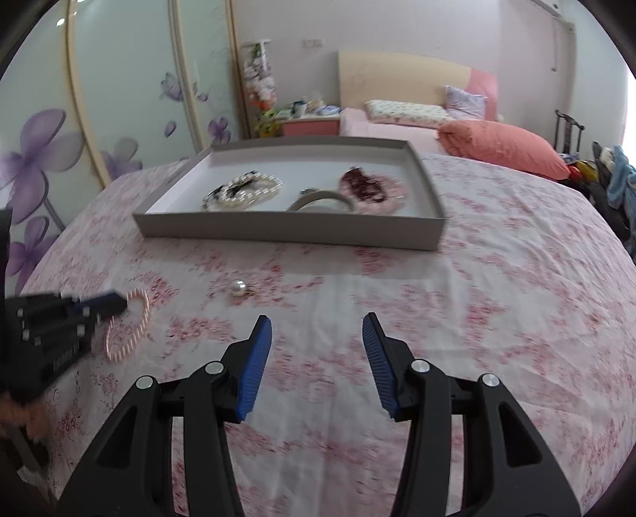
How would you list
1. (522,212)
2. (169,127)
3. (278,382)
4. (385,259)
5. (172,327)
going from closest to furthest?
(278,382), (172,327), (385,259), (522,212), (169,127)

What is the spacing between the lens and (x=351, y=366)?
13.7 cm

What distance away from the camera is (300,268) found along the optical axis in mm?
196

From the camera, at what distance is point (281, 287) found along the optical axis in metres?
0.183

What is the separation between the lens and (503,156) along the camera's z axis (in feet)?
2.697

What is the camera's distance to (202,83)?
3.995 feet

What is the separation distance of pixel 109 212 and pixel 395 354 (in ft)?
1.569

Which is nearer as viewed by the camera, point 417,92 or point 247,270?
point 247,270

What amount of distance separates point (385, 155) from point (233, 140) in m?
1.901

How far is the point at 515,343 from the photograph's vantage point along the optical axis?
0.420ft

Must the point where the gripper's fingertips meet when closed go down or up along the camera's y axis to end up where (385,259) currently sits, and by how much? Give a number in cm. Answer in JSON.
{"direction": "up", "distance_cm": 3.6}

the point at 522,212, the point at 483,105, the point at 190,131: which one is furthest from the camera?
the point at 483,105

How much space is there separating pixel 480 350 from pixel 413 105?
2056 mm

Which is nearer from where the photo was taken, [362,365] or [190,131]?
[362,365]

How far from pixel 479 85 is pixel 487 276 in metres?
2.391

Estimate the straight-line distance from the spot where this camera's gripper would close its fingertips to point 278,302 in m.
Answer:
0.054

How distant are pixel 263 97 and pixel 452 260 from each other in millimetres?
2085

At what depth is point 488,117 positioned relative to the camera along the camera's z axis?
5.178 ft

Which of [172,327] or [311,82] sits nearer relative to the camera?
[172,327]

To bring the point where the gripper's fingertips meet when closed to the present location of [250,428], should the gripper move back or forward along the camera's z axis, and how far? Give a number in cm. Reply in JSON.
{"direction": "back", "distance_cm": 1.9}

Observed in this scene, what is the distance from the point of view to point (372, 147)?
1.095ft

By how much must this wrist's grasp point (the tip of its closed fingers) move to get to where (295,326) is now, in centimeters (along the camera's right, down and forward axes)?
(-1.6, 0.9, 3.0)

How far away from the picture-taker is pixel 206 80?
1.245 meters

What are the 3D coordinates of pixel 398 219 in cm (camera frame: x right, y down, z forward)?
(6.2, -3.0, 18.0)

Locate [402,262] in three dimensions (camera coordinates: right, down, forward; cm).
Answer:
(7.0, 0.3, 19.4)

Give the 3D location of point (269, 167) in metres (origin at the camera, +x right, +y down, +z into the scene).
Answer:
(-0.071, -0.135, 0.340)

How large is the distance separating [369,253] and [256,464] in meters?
0.175
